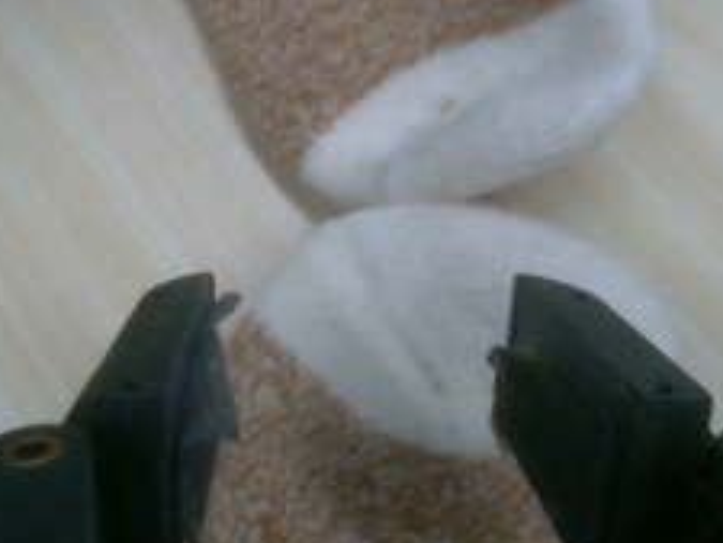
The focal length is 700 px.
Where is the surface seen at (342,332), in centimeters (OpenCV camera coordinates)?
(-0.4, 1.2, 13.4)

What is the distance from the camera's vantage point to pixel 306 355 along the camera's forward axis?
13.4 centimetres

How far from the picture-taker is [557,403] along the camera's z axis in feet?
0.28

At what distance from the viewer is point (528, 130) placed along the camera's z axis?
0.14 meters

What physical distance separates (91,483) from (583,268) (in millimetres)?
97

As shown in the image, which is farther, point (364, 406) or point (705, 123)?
point (705, 123)

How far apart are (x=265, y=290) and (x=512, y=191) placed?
0.250ft

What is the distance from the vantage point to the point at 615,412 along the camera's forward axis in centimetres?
7.3

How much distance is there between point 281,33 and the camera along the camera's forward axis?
173mm

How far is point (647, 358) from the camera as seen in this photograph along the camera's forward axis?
0.258 feet

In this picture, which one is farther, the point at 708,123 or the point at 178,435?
the point at 708,123

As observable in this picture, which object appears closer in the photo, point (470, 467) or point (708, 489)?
point (708, 489)

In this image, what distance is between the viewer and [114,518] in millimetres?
68

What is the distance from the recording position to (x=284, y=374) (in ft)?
0.44

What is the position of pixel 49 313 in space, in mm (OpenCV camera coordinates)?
(-73, 10, 157)

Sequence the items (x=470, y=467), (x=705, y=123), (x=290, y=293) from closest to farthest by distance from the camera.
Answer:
(x=470, y=467) < (x=290, y=293) < (x=705, y=123)

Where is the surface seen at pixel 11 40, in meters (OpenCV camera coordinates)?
(-0.094, -0.062, 0.179)

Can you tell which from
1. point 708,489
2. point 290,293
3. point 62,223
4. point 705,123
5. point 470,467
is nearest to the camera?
point 708,489

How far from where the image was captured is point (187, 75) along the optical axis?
182 millimetres

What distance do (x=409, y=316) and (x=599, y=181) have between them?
0.265ft

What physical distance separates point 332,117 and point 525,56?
46 millimetres

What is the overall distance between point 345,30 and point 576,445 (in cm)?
12.4

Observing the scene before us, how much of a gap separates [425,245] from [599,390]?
62 millimetres
